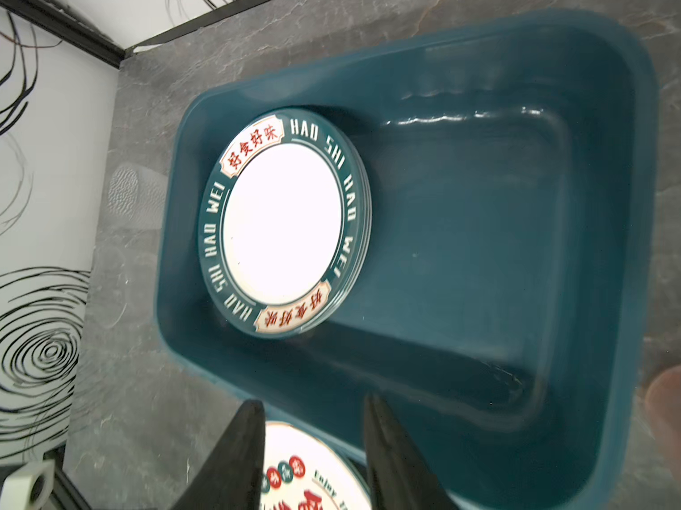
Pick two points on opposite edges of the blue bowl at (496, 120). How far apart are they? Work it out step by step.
Actual size ~ 35.4 cm
Edge pixels: (163, 232), (647, 268)
Size in pixels = sqrt((647 - 163)**2 + (268 - 232)**2) = 485 px
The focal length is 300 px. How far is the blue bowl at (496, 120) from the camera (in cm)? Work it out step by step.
Distance = focal length * actual size / size in pixels = 300 * 35.4 / 485 = 21.9 cm
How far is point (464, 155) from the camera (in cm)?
22.9
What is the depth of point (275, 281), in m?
0.284
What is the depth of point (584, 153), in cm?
18.4
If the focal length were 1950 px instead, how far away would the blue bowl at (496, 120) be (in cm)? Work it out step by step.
Distance = focal length * actual size / size in pixels = 1950 * 35.4 / 485 = 142.3 cm
